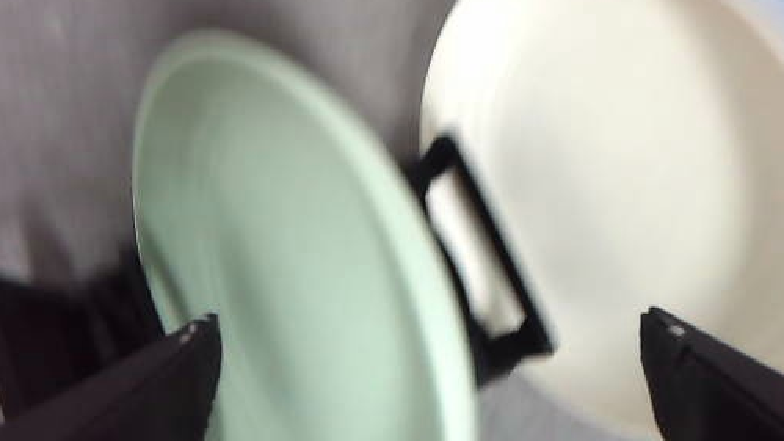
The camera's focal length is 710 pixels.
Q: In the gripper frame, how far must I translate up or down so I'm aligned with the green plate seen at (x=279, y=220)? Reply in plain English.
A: Move the gripper 1.0 inches down.
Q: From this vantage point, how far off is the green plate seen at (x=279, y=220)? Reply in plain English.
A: Roughly 9.8 inches.
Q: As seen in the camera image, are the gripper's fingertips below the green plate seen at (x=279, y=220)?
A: Yes.
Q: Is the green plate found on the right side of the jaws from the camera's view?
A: no
